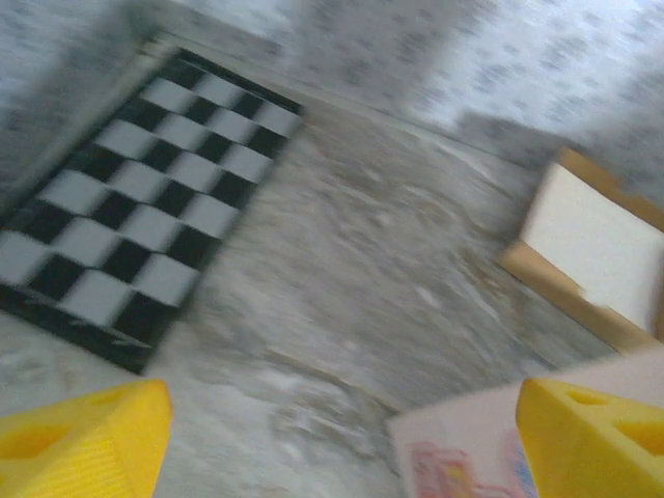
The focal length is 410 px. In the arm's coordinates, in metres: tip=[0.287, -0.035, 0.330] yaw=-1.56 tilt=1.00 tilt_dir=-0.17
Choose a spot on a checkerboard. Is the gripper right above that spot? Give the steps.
Checkerboard: at (136, 198)
Going straight down, the gripper lands at: (247, 464)
Error right in the image ≈ -0.139 m
Error up in the image ≈ 0.231 m
Image right, in the arm's axes = (cos(yaw), sin(yaw)) = (cos(-1.56), sin(-1.56)) = (0.011, -1.000)
Image up, in the arm's axes = (-sin(yaw), cos(yaw)) = (1.000, 0.011)
Move = error right × image right + error up × image up = -0.139 × (0.011, -1.000) + 0.231 × (1.000, 0.011) = (0.229, 0.142) m
New position = tip + move = (0.287, -0.035) + (0.229, 0.142) = (0.516, 0.107) m
Length of the move = √(0.229² + 0.142²) = 0.269 m
Lined up (within 0.02 m)? 0.269 ≥ 0.02, so no
